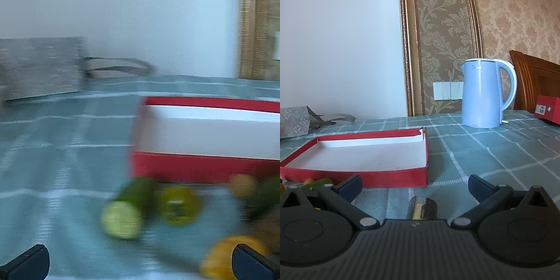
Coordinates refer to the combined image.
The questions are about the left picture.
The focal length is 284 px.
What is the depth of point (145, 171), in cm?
28.6
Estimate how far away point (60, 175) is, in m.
0.30
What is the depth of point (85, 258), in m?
0.21
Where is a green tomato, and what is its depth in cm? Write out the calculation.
Location: (178, 206)
Opposite edges: (157, 205), (202, 205)
Apparent span = 202 - 157 = 45 px
Real span ≈ 3.7 cm
Distance = focal length * real span / apparent span = 284 * 3.7 / 45 = 23.4 cm
